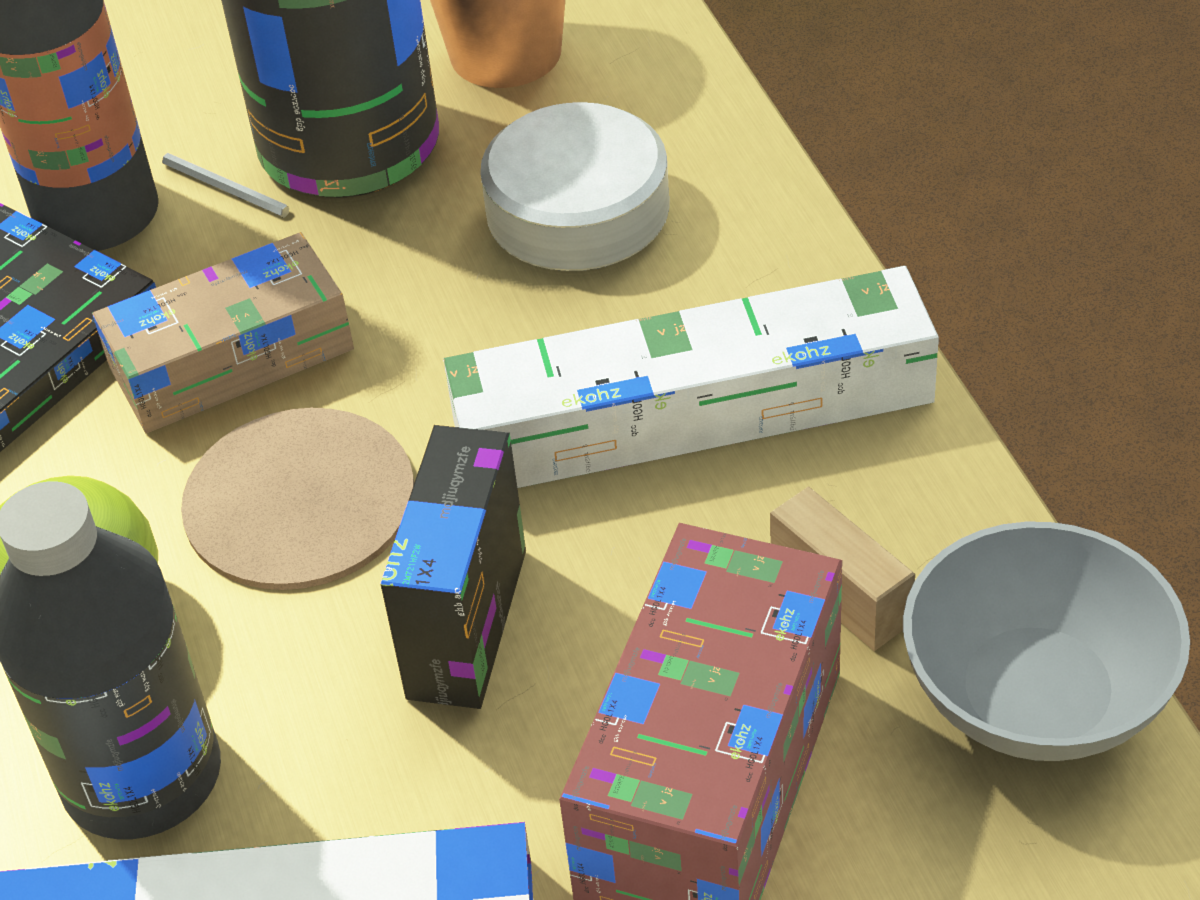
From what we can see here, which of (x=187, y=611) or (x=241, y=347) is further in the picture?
(x=241, y=347)

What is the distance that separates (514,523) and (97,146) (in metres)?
0.284

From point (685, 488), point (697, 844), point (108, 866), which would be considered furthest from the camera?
point (685, 488)

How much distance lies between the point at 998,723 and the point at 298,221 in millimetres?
419

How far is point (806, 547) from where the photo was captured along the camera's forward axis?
0.862 meters

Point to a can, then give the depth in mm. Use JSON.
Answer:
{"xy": [575, 186], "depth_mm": 1003}

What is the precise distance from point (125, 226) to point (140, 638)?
1.110ft

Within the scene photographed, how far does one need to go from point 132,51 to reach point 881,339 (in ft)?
1.483

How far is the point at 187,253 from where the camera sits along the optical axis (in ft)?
3.419

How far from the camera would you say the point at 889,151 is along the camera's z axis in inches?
93.87

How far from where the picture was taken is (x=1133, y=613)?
841 millimetres

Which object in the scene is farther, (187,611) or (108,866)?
(187,611)

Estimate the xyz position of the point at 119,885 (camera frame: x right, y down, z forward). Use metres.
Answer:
(-0.168, 0.152, 0.783)

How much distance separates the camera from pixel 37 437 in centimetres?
96.8

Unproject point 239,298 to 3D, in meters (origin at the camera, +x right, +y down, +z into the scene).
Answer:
(-0.155, -0.065, 0.967)

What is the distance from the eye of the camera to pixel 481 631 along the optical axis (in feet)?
2.762

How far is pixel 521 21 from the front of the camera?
1.075 m

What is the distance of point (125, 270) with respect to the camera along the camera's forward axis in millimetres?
1008
